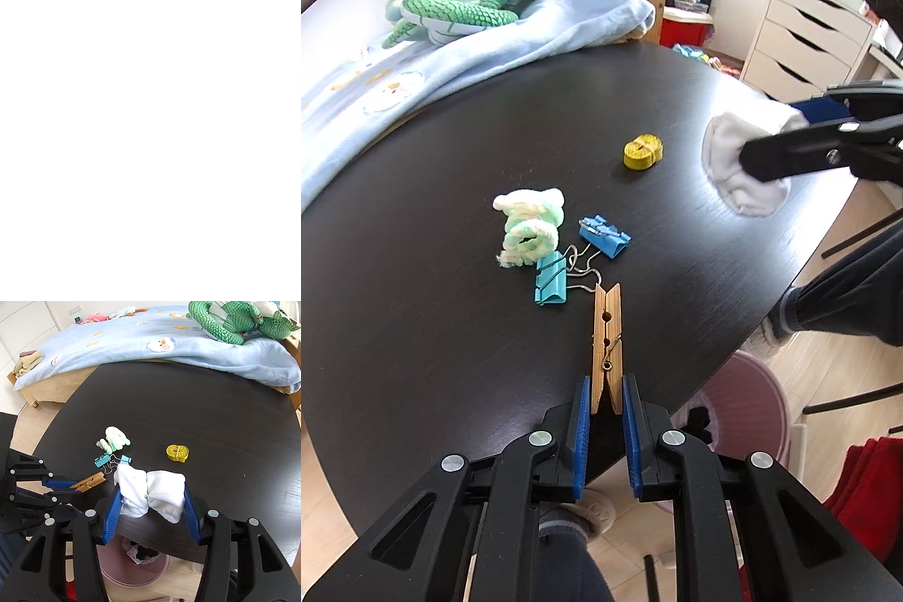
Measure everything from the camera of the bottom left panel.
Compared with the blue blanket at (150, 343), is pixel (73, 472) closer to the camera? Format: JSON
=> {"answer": true}
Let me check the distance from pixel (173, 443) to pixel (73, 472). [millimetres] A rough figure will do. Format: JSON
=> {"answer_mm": 176}
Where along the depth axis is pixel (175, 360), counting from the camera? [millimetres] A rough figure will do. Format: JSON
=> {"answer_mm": 319}
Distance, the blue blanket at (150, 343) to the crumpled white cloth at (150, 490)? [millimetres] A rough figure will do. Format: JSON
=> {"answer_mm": 417}
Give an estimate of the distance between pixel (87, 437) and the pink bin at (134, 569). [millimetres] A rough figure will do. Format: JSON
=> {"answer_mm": 448}
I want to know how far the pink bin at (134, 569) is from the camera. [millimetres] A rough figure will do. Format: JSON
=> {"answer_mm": 360}
